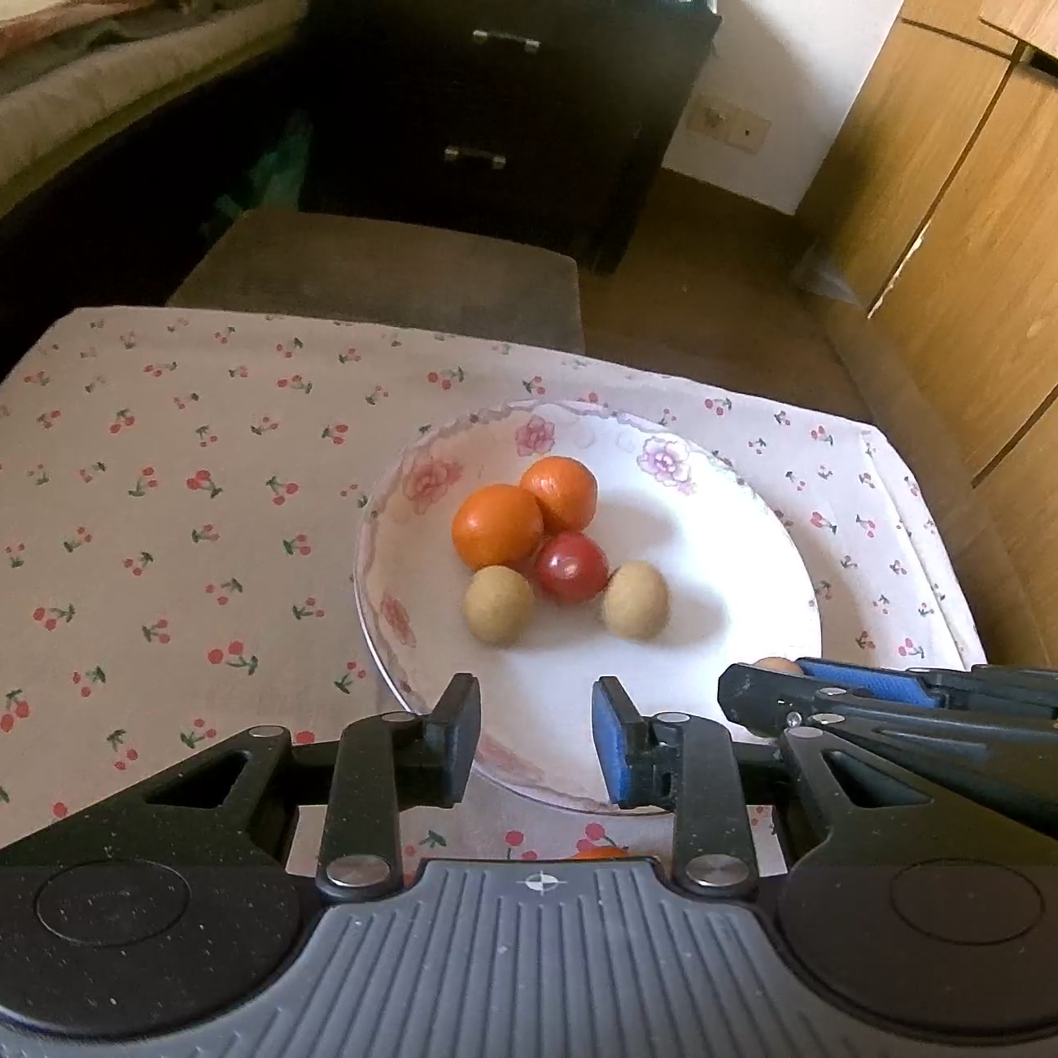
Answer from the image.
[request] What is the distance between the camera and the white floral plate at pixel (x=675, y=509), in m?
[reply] 0.286 m
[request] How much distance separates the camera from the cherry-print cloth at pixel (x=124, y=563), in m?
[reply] 0.208 m
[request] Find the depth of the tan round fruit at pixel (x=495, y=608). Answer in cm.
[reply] 21.5 cm
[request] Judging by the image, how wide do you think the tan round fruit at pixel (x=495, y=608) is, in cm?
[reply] 2.4 cm
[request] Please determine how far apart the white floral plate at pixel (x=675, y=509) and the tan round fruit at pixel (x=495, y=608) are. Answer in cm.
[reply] 11.4 cm
